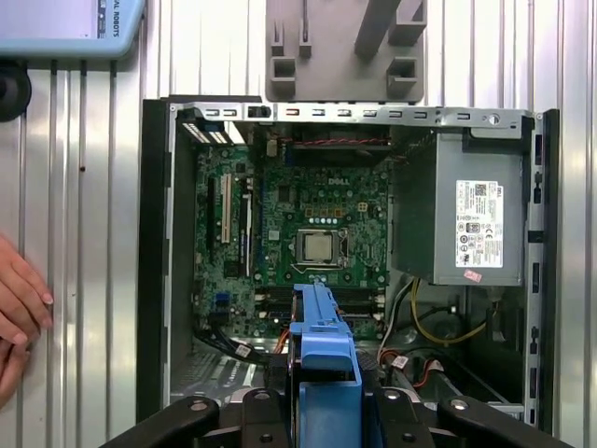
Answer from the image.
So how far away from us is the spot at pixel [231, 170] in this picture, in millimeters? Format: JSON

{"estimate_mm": 481}

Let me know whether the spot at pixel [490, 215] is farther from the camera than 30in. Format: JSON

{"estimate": false}

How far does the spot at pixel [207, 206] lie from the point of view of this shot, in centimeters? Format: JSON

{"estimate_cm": 47.7}

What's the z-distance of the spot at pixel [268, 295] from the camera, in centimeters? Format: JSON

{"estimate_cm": 47.2}

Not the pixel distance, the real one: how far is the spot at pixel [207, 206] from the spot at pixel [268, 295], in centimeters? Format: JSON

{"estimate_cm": 13.8}

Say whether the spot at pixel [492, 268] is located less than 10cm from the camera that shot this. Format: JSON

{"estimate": false}

